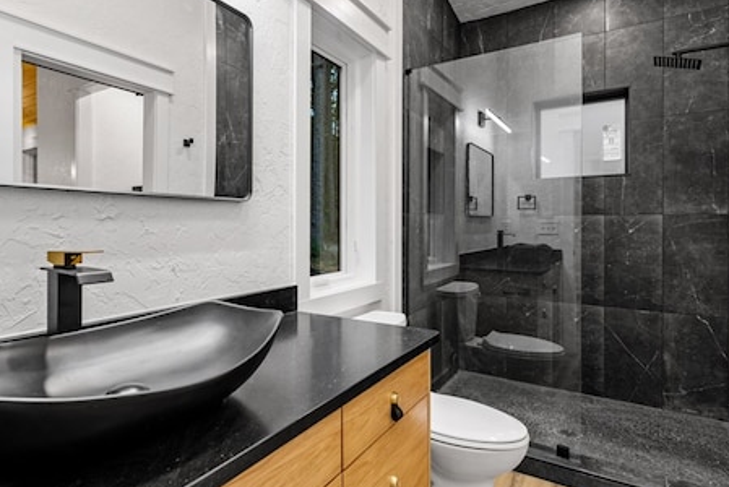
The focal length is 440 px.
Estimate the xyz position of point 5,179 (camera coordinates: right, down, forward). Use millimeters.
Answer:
(-683, -123, 795)

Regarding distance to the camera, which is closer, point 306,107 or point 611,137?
point 306,107

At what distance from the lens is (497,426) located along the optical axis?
5.54ft

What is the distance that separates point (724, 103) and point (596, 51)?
77 centimetres

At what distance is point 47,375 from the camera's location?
2.40ft

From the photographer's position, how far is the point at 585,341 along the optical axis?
10.0ft

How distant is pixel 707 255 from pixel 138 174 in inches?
121

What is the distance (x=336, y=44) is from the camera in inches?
79.5

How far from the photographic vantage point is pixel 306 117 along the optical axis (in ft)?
5.24

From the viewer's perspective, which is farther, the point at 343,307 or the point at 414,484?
the point at 343,307

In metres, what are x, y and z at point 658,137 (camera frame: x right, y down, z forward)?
(1.80, -0.67, 2.81)

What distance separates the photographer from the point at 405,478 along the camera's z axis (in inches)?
43.0

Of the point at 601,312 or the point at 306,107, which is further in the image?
the point at 601,312

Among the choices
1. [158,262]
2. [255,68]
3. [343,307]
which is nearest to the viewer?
[158,262]

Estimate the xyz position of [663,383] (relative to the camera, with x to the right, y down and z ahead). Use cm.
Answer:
(178, 83, 286)

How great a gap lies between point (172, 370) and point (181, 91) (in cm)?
74

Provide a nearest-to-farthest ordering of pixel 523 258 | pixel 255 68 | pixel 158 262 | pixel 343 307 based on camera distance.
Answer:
pixel 158 262
pixel 255 68
pixel 343 307
pixel 523 258

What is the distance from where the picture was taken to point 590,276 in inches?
119

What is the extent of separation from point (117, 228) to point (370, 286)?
51.5 inches

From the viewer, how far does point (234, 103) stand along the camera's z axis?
4.30ft

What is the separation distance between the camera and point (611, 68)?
2898 millimetres

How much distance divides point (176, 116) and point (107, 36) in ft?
0.80

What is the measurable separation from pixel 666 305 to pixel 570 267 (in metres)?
0.85
